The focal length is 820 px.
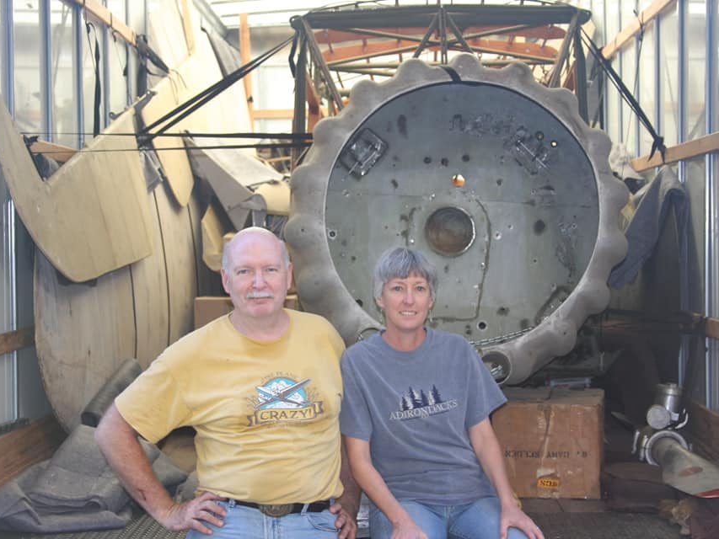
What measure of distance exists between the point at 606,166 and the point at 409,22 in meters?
2.26

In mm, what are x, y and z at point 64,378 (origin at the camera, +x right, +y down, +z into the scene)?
(-1469, 544, 4070)

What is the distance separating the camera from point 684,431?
463 centimetres

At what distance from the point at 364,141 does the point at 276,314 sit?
7.81 feet

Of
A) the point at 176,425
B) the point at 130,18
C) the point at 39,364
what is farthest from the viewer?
the point at 130,18

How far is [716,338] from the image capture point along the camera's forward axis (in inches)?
172

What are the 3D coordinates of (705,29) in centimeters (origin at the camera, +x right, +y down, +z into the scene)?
(193, -134, 463)

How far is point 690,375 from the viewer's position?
4.56 m

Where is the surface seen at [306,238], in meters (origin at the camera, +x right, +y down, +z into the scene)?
(-0.25, -0.15, 3.89)

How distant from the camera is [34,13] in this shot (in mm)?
4365

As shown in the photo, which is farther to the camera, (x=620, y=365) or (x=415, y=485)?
(x=620, y=365)

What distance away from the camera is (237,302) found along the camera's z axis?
95.9 inches

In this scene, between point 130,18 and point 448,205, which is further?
point 130,18

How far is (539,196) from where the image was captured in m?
4.75

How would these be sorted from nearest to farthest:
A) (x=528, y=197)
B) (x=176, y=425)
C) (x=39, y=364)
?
1. (x=176, y=425)
2. (x=39, y=364)
3. (x=528, y=197)

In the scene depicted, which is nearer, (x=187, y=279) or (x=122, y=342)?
(x=122, y=342)

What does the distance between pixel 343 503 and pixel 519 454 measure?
1.55m

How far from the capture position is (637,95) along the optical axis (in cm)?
617

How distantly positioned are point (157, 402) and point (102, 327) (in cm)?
245

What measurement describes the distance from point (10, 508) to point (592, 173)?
10.5ft

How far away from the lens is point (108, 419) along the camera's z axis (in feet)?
7.51

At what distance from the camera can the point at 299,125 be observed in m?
5.62

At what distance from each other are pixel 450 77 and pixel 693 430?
237cm
